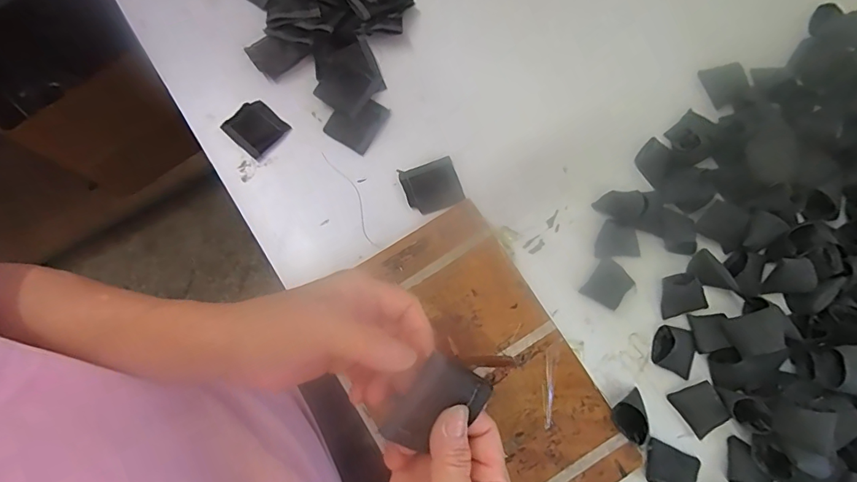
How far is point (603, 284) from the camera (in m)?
0.421
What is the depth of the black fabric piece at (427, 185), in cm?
44.3
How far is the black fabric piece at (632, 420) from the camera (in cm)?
39.0
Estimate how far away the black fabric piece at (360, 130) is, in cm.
45.8
